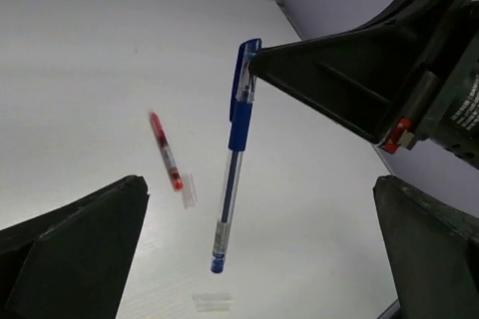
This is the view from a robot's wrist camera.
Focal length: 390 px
Hey, is the red pen at (175, 176) within 80 cm of your fingertips right now? Write 1 for yes and 0 for no.
1
Quick one: is the dark blue pen at (243, 85) leftward of the tool tip? Write 1 for yes and 0 for no.
1
The dark blue pen at (243, 85): still ahead of the fingertips after they advance 20 cm in the direction they face? Write 1 for yes and 0 for no.
0
